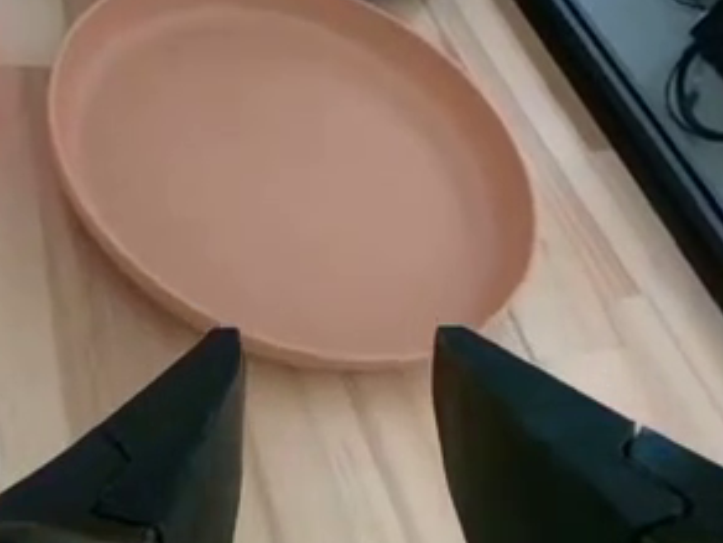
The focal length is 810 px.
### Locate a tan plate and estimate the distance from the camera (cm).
<295, 162>, 31 centimetres

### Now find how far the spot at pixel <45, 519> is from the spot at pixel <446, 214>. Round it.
Approx. 28 centimetres

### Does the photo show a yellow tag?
No

